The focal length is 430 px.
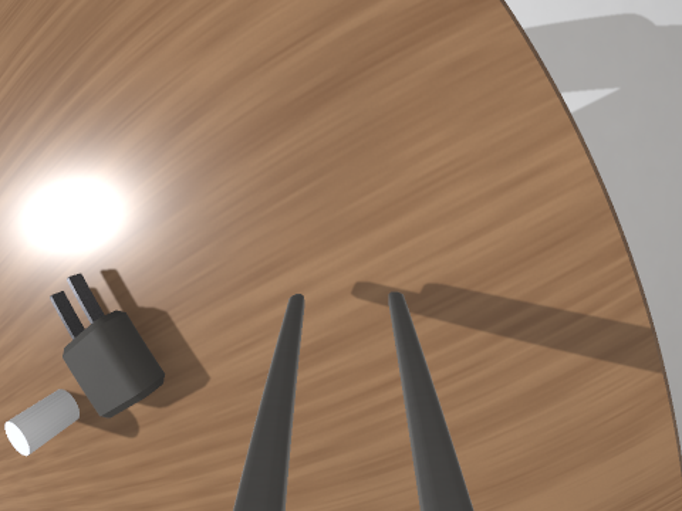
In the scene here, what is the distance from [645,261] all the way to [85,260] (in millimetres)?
869

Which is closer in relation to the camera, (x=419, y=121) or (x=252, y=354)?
(x=419, y=121)

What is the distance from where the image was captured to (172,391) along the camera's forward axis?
0.131 metres

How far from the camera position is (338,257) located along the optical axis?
0.111 meters

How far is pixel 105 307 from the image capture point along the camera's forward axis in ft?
0.428

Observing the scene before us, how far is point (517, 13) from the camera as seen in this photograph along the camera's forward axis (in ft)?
2.133

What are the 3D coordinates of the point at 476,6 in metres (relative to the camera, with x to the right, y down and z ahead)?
(0.034, -0.063, 0.092)

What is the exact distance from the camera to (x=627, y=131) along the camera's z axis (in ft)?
2.125

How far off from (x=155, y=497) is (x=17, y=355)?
8.6 cm

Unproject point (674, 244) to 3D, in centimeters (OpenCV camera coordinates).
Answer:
(64.8, -2.1, 66.2)

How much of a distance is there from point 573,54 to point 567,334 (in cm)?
75.6

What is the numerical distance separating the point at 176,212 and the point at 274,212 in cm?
3.1

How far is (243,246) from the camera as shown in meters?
0.116

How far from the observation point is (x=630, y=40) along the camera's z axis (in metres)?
0.611

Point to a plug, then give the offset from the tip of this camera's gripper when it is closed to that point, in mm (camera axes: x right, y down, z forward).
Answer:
[105,354], offset (-72, 19, 10)

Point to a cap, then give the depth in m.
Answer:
[41,422], 0.124 m

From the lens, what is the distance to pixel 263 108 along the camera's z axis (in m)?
0.108
